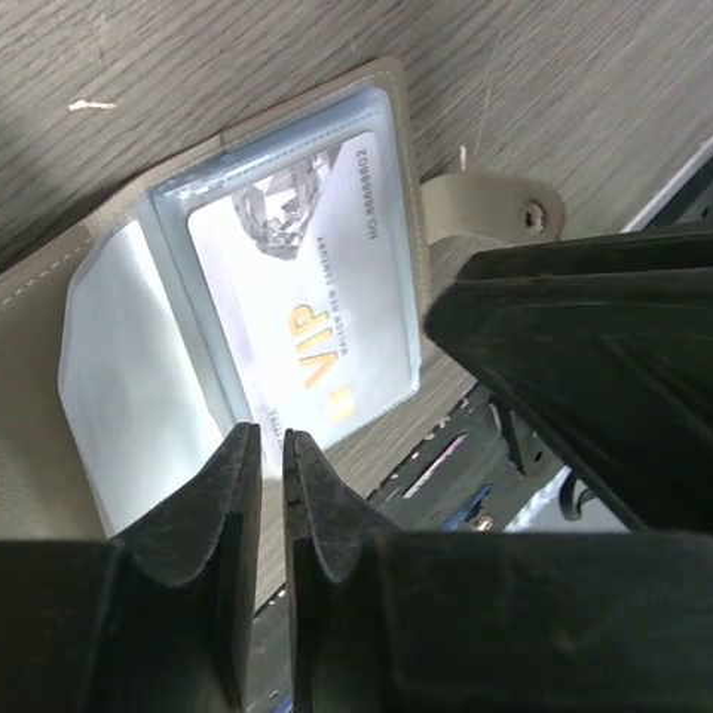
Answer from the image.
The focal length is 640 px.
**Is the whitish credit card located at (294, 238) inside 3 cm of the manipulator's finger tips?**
no

